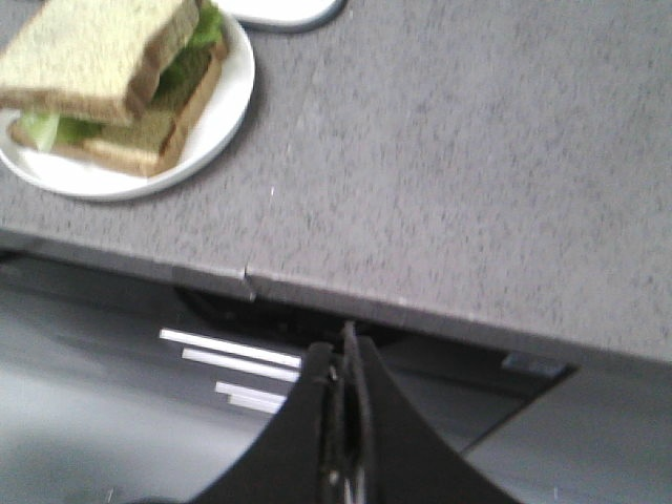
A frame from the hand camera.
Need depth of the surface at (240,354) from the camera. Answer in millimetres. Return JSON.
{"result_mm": 582}

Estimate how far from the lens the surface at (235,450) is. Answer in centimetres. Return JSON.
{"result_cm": 106}

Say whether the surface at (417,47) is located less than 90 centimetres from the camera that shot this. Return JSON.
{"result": true}

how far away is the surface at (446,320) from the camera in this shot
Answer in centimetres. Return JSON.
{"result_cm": 30}

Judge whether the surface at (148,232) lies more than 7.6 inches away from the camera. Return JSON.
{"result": true}

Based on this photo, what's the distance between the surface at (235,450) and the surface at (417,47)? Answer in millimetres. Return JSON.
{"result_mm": 919}

